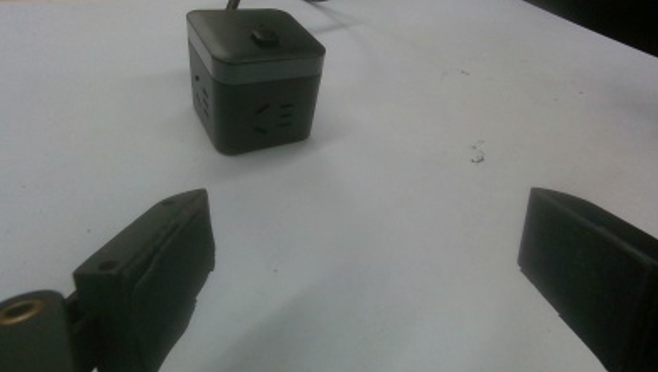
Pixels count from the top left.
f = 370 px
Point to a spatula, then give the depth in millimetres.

Not in frame

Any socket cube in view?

Yes

